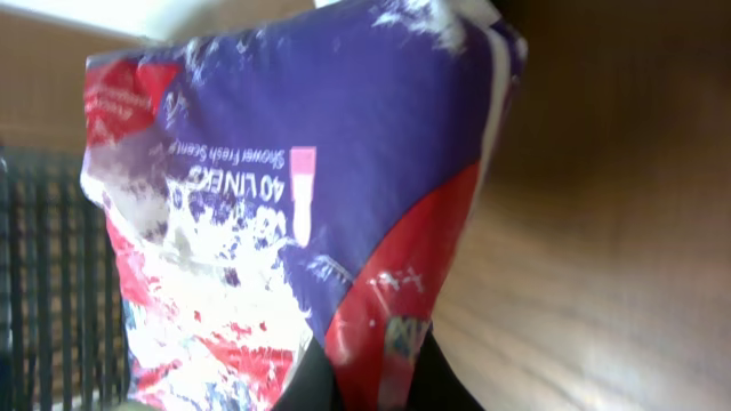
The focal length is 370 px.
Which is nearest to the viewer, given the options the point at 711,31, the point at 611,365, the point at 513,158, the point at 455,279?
the point at 711,31

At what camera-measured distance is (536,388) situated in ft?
0.61

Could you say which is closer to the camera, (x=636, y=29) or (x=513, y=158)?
(x=636, y=29)

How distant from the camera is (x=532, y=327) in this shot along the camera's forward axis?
0.19 m

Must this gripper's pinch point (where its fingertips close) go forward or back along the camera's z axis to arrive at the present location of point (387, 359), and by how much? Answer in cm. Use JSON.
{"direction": "back", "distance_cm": 2.3}

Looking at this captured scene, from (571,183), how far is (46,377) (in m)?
0.61

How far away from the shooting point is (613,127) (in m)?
0.16

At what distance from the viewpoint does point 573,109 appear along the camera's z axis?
172 mm

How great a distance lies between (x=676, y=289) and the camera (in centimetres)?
14.3

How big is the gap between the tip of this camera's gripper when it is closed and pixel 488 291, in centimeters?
13.2

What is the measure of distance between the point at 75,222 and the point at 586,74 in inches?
21.50

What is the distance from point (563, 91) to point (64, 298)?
0.57 metres

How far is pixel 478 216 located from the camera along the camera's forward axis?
0.21 m

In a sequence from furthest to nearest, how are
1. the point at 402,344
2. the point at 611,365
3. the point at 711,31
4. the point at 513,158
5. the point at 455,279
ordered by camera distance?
1. the point at 455,279
2. the point at 513,158
3. the point at 611,365
4. the point at 711,31
5. the point at 402,344

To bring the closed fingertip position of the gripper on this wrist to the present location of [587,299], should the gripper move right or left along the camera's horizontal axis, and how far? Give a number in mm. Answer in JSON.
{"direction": "right", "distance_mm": 103}

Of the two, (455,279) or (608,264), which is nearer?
(608,264)

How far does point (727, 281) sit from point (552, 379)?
8.4 cm

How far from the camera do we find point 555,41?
0.582ft

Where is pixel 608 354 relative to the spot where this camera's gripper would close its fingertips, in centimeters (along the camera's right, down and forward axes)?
(10.8, 3.1, 6.6)

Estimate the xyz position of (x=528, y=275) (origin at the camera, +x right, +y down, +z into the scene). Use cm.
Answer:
(8.5, 3.7, 18.8)

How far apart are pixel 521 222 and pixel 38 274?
536 mm

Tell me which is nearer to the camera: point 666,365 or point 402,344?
point 402,344

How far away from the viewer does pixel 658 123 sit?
0.484 feet

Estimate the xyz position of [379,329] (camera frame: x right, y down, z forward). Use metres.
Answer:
(0.003, 0.024, 0.072)

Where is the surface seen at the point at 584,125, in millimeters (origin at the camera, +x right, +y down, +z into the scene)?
(102, -36, 168)

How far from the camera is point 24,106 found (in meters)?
0.49

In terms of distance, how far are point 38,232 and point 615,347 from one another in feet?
1.84
